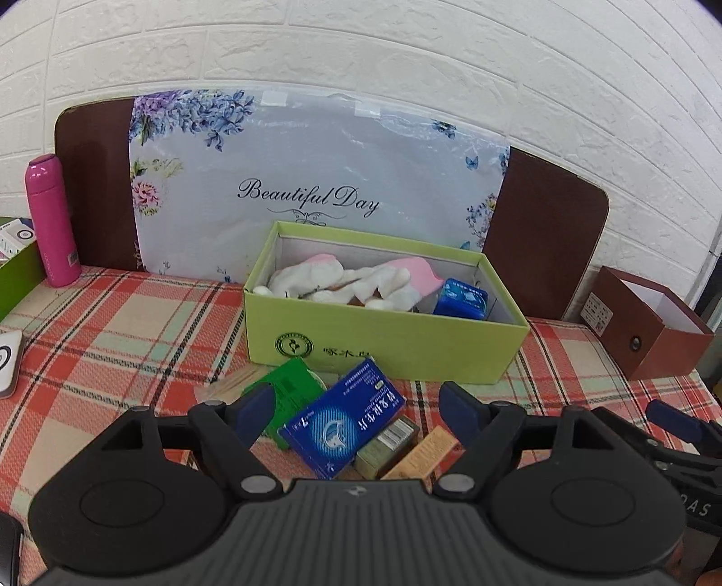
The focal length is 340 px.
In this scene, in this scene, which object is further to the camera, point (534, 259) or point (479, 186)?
point (534, 259)

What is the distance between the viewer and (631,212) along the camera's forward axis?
1.404 ft

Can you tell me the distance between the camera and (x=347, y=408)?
0.267m

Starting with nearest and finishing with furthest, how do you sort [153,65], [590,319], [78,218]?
[153,65]
[78,218]
[590,319]

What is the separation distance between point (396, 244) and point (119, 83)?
447 mm

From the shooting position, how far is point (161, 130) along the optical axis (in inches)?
12.51

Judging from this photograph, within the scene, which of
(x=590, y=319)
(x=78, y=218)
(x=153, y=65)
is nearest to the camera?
(x=153, y=65)

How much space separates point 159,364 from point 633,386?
647 mm

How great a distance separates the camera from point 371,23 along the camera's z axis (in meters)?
0.287

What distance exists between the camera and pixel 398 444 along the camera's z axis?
0.255m

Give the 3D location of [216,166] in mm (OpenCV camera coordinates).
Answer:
(-168, -167, 353)

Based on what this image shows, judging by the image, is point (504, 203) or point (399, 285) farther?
point (504, 203)

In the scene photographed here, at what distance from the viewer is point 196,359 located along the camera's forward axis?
0.313m

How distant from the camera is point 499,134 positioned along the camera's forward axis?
1.211 ft

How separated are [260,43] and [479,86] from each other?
27.2 cm

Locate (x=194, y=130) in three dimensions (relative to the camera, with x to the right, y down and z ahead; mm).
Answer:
(-192, -208, 324)

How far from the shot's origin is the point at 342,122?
1.110 ft

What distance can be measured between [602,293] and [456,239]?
0.304 m

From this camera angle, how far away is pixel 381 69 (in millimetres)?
322

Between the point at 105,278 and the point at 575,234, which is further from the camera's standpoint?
the point at 575,234

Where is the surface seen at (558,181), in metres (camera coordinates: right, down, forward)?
(0.280, -0.172, 0.383)

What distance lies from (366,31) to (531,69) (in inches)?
8.56

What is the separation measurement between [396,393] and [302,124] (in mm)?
304
